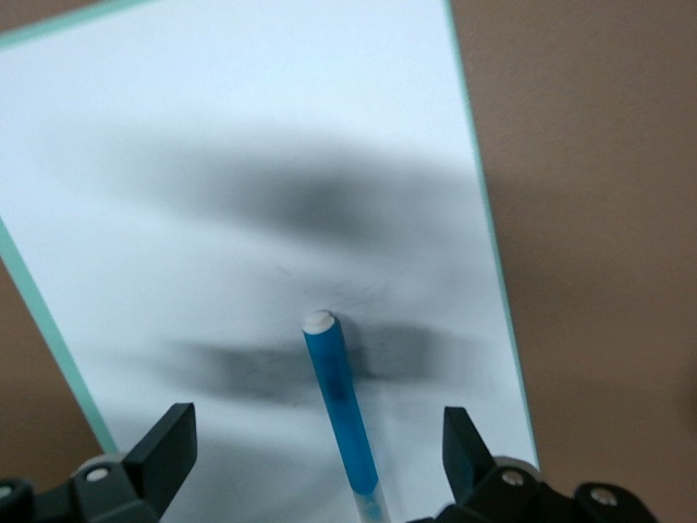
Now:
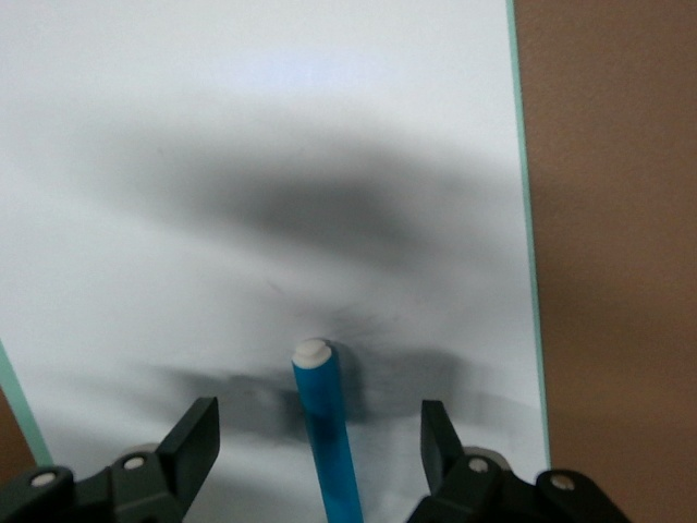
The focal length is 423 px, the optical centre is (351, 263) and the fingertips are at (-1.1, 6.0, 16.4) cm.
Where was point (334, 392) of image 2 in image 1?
[340, 356]
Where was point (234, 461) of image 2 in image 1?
[256, 427]
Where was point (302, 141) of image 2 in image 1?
[294, 150]
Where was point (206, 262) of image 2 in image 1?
[221, 251]
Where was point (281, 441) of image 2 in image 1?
[299, 402]
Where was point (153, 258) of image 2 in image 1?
[175, 250]
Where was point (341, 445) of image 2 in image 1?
[351, 403]
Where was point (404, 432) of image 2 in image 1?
[401, 385]
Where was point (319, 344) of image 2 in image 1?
[324, 315]
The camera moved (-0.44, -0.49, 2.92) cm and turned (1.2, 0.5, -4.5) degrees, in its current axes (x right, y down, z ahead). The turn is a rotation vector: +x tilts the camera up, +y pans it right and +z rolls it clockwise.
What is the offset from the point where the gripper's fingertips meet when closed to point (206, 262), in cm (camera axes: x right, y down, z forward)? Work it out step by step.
Same point in image 1: (221, 251)
Lens distortion: small
With the camera's turn undone = (221, 251) rotated by (-1.2, -0.5, 4.5) degrees = (218, 250)
Parallax in x = 218 − 206 = 12 px
Pixels from centre = 218 − 351 = -133 px
Depth = (focal length × move right − pixels from centre × move ahead) ÷ parallax = (423 × (-0.44) − (-133) × 2.92) ÷ 12 = (-186.12 − (-388.36)) ÷ 12 = 202.24 ÷ 12 = 16.9 cm
Right of the camera = (x − centre x) × depth ÷ focal length = (206 − 351) × 16.9 ÷ 423 = -5.8 cm
Down from the camera = (y − centre y) × depth ÷ focal length = (262 − 263) × 16.9 ÷ 423 = 0.0 cm
Offset = (right, down, depth) − fingertips = (-5.8, 0.0, 16.9) − (-1.1, 6.0, 16.4) = (-4.7, -6.0, 0.5) cm
Would closing now pinch that exact spot? no
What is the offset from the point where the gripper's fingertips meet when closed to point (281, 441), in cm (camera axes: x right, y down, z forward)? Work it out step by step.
Same point in image 1: (299, 402)
Lens distortion: small
With the camera's turn undone = (299, 402) rotated by (-1.2, -0.5, 4.5) degrees = (284, 407)
Parallax in y = 407 − 441 = -34 px
Pixels from centre = 407 − 263 = 144 px
Depth = (focal length × move down − pixels from centre × move ahead) ÷ parallax = (423 × (-0.49) − 144 × 2.92) ÷ (-34) = (-207.27 − 420.48) ÷ (-34) = -627.75 ÷ (-34) = 18.5 cm
Right of the camera = (x − centre x) × depth ÷ focal length = (281 − 351) × 18.5 ÷ 423 = -3.1 cm
Down from the camera = (y − centre y) × depth ÷ focal length = (441 − 263) × 18.5 ÷ 423 = 7.8 cm
Offset = (right, down, depth) − fingertips = (-3.1, 7.8, 18.5) − (-1.1, 6.0, 16.4) = (-2.0, 1.8, 2.1) cm
Would closing now pinch that exact spot? no
